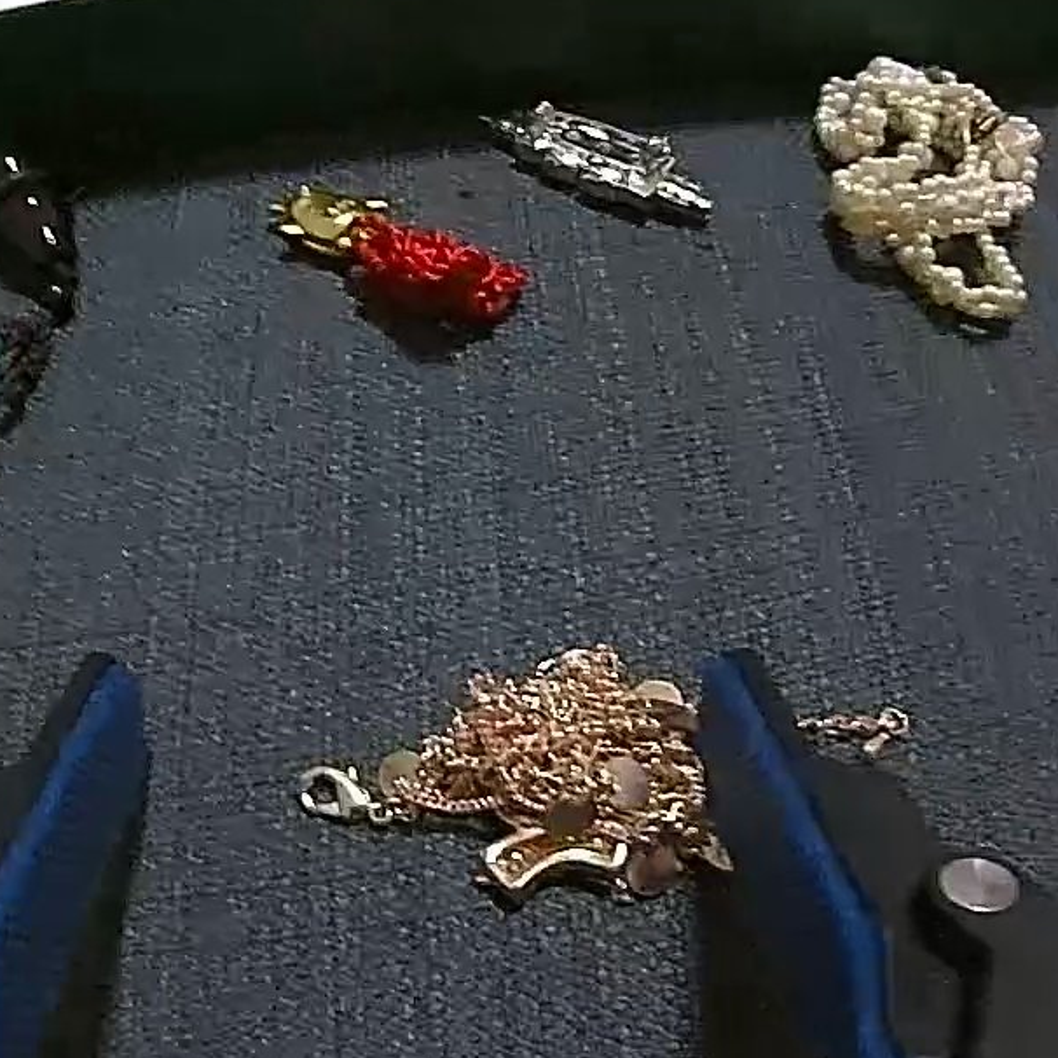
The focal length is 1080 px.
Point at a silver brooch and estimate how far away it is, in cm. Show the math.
Position in the image: (601, 163)
Opposite edges: (490, 129), (710, 198)
Apparent size = sqrt((710 - 490)^2 + (198 - 129)^2) = 231 px
Real size ≈ 4.2 cm
Distance = focal length * real size / apparent size = 1080 * 4.2 / 231 = 19.6 cm
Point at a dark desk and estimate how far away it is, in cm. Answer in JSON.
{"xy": [423, 468], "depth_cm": 15.1}
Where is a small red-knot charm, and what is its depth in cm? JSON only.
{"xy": [405, 262], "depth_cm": 16.1}
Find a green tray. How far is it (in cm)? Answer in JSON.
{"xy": [456, 49], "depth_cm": 18.7}
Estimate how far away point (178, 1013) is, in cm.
10.5
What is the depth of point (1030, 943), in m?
0.064
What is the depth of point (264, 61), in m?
0.182
